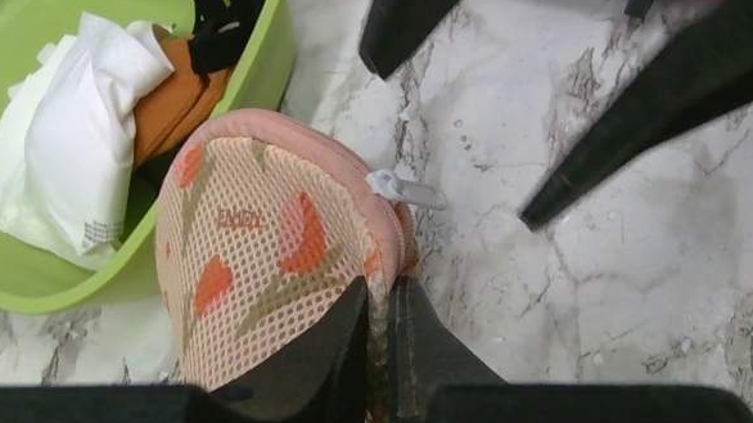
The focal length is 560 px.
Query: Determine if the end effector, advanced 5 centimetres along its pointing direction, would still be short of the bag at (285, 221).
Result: no
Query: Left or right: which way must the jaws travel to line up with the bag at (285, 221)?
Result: left
